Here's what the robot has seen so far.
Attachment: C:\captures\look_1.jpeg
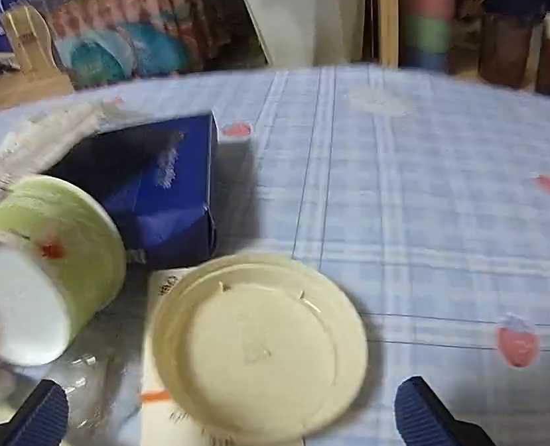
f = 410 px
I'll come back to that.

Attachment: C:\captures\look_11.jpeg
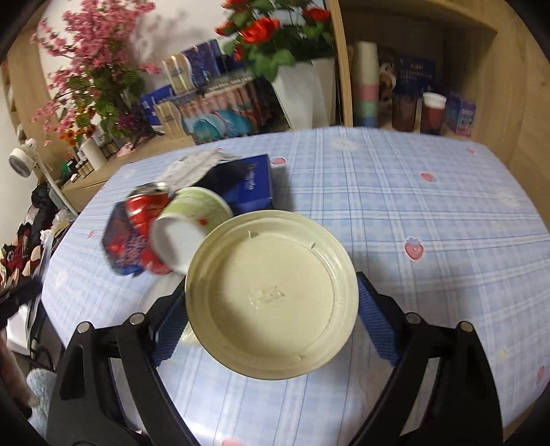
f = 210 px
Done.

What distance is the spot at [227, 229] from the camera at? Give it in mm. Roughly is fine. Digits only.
116

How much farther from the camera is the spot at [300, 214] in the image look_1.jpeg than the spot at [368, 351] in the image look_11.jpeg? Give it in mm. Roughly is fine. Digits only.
117

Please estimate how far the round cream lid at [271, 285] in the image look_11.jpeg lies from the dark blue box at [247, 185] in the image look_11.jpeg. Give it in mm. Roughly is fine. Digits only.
182

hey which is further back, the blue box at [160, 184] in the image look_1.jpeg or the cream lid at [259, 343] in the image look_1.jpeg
blue box

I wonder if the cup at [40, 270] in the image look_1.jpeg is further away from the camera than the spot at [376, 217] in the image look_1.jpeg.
no

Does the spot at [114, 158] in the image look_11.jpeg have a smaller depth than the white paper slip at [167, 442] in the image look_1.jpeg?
no

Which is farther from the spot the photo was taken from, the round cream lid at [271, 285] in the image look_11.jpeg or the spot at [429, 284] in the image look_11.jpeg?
spot at [429, 284] in the image look_11.jpeg

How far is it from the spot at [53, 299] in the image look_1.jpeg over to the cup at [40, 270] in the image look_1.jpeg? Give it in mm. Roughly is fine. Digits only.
13

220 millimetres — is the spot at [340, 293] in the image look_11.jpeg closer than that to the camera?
yes

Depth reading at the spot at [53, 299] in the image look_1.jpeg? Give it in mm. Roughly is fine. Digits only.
149

